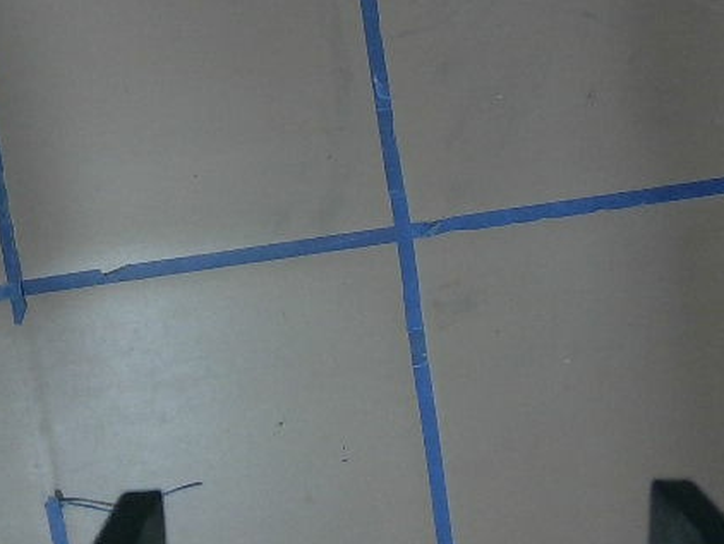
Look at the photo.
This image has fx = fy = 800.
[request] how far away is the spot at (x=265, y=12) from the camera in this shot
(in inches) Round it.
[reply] ~19 in
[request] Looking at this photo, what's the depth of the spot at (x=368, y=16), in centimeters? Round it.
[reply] ~48 cm
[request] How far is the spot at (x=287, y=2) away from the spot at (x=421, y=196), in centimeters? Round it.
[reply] ~14 cm
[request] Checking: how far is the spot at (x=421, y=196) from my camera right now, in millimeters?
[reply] ~492 mm
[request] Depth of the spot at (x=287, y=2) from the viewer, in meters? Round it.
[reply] ~0.47 m
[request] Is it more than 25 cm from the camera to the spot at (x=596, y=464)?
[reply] yes
